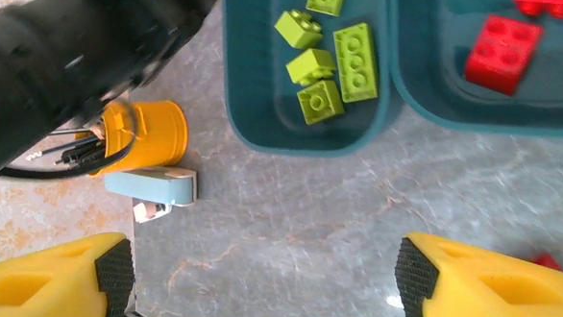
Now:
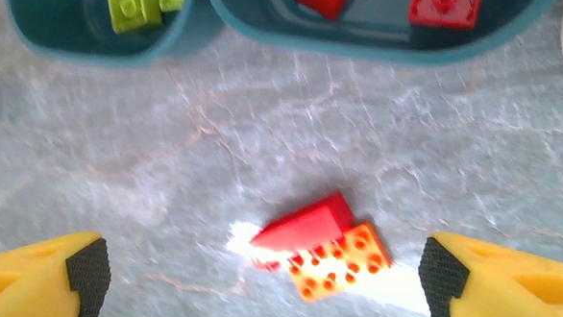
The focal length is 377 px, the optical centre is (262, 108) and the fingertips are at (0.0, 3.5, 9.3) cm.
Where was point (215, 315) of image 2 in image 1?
out of view
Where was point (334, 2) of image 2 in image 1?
[511, 82]
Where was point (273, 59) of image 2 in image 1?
[454, 133]
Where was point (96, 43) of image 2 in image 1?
[290, 133]
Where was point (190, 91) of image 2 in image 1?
[376, 167]
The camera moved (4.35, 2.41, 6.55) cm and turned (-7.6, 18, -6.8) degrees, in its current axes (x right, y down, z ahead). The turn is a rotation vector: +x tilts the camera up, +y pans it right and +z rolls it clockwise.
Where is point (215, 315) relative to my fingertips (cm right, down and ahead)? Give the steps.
Match in image 1: out of view, so can't triangulate
Estimated depth ≈ 29.0 cm
Right of the camera ≈ -3.6 cm
Down from the camera ≈ 16.1 cm
Offset = (right, down, depth) - fingertips = (-3.6, 16.1, 29.0) - (0.0, 3.5, 9.3) = (-3.6, 12.6, 19.7) cm
Is that point where the fingertips would close? no
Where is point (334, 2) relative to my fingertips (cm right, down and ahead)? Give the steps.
Match in image 1: (511, 82)
Lens distortion: small
Without the rotation = (511, 82) rotated by (7.6, -18, 6.8) degrees = (372, 58)
Parallax in y = 58 - 2 = 56 px
Pixels from centre = 58 - 108 = -50 px
Depth = (focal length × move down - pixels from centre × move ahead) / parallax = (377 × 2.41 - (-50) × 6.55) / 56 = (908.57 - (-327.5)) / 56 = 1236.07 / 56 = 22.1 cm
Right of the camera = (x - centre x) × depth / focal length = (334 - 262) × 22.1 / 377 = 4.2 cm
Down from the camera = (y - centre y) × depth / focal length = (2 - 108) × 22.1 / 377 = -6.2 cm
Offset = (right, down, depth) - fingertips = (4.2, -6.2, 22.1) - (0.0, 3.5, 9.3) = (4.2, -9.7, 12.8) cm
Is that point where the fingertips would close? no
